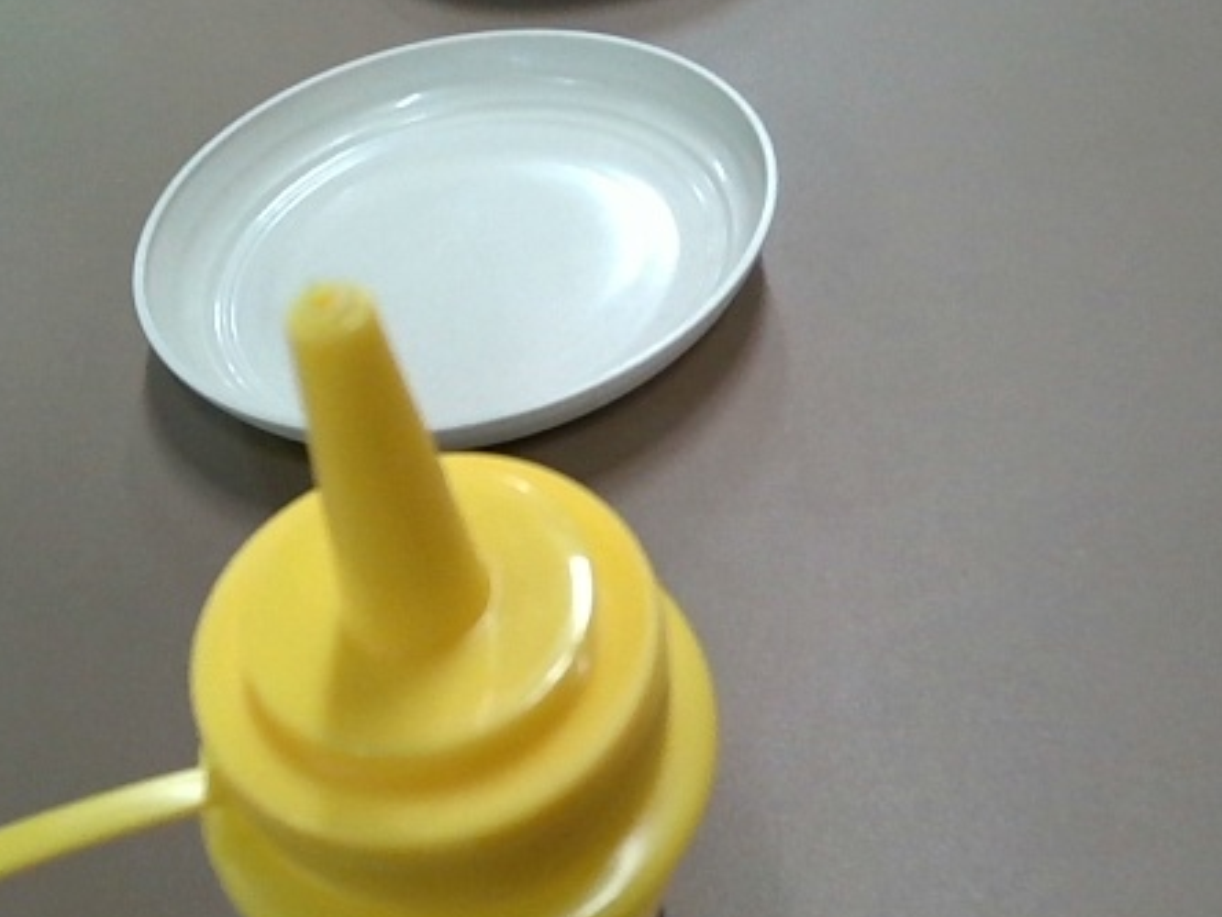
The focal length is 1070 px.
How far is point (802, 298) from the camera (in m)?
0.317
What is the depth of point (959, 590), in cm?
25.2
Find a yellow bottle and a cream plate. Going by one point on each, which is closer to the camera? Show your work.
Yellow bottle: pixel (452, 687), depth ≈ 7.1 cm
Cream plate: pixel (549, 196), depth ≈ 35.2 cm
Compare the depths: 7.1 < 35.2
Closer: yellow bottle
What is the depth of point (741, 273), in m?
0.286
